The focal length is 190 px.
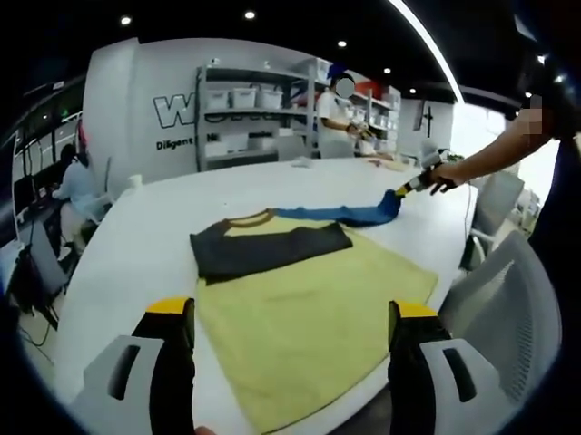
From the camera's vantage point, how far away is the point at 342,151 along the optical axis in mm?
1721

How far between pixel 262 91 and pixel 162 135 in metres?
1.438

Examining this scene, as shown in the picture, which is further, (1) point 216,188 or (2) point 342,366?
(1) point 216,188

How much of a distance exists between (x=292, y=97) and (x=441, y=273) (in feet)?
11.152

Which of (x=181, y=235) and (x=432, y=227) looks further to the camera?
(x=432, y=227)

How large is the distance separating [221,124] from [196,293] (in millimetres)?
2721

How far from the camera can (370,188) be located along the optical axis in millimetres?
796

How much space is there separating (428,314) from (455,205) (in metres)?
0.909

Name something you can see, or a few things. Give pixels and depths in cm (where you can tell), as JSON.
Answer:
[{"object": "yellow shirt", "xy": [318, 308], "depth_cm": 24.4}, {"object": "person", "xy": [334, 119], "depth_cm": 160.1}, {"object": "white table", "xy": [146, 245], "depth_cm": 34.8}, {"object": "grey chair", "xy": [507, 308]}]

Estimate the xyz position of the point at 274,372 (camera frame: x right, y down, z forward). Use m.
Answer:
(-0.021, 0.167, 0.157)

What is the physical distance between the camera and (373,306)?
240 mm

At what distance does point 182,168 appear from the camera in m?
2.269

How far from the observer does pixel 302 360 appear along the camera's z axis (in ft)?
0.562

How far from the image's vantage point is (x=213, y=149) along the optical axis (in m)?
1.974

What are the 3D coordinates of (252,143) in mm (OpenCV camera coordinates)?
(-579, -1028, 2524)

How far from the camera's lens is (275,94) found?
2.105 meters

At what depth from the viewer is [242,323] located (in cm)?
21.4

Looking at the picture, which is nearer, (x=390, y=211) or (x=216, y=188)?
(x=390, y=211)
